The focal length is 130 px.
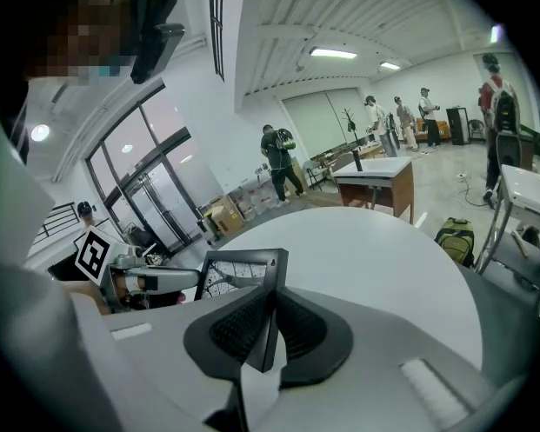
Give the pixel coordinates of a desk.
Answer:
[376,173]

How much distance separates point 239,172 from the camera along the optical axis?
3.10 metres

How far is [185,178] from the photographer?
3.05m

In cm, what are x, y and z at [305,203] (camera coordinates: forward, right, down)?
(225.4, 62.5, -21.5)

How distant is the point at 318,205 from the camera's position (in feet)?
6.64

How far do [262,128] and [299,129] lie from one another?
1088 millimetres

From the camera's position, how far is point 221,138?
9.159 ft

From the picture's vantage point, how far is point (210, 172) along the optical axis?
3163mm

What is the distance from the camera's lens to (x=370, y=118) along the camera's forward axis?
357.0 cm

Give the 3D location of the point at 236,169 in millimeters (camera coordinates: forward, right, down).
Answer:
(3067, -805, -1149)

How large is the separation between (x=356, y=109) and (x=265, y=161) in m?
3.92

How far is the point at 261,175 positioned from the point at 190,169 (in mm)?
1929

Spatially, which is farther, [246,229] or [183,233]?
[183,233]

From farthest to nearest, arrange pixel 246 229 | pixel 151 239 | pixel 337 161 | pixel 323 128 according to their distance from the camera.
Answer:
pixel 323 128
pixel 151 239
pixel 246 229
pixel 337 161

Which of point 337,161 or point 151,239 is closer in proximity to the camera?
point 337,161

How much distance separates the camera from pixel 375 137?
3812mm

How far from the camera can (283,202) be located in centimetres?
251.2

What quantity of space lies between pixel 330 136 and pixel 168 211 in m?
5.20

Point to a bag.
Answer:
[456,239]
